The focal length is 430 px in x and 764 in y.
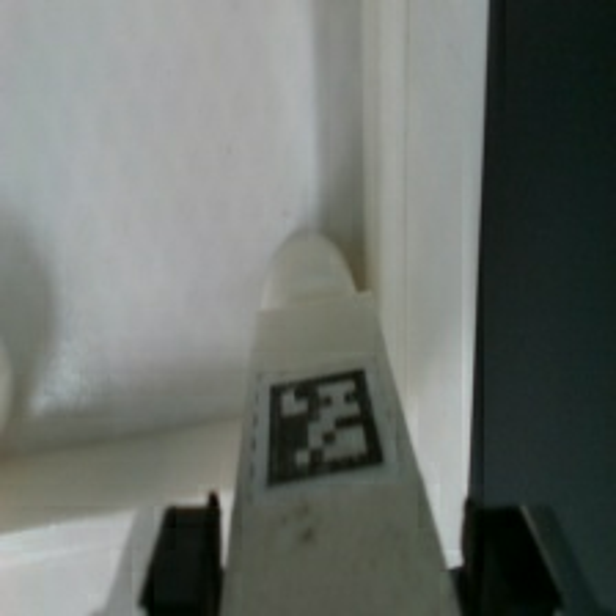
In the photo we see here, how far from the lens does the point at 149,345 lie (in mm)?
142

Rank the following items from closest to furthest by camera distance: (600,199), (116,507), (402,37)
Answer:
(402,37), (116,507), (600,199)

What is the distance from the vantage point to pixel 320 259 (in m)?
0.13

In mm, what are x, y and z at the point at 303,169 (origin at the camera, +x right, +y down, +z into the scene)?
(-3, -23, 135)

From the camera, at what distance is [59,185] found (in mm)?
130

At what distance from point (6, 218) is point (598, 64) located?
0.612 feet

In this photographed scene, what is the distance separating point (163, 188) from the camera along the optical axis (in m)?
0.13

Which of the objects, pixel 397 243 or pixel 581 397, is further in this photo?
pixel 581 397

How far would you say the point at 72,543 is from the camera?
0.413 ft

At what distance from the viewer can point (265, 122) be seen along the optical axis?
5.16 inches

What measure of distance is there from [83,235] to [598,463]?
0.19 m

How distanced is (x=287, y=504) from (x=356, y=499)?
0.033ft

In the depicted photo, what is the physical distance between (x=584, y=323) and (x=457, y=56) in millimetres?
89

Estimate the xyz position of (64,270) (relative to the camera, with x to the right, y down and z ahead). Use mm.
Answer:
(-77, -6, 135)

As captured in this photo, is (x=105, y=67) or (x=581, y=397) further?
(x=581, y=397)

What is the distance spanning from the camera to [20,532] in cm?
12.5

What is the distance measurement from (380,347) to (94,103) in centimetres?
9.2

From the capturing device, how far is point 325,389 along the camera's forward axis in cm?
8.8

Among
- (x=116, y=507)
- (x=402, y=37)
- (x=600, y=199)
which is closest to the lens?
(x=402, y=37)

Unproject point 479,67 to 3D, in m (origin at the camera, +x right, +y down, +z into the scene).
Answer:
(0.042, -0.033, 0.109)

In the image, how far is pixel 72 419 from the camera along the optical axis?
145 mm

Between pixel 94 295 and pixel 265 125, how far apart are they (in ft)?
0.20
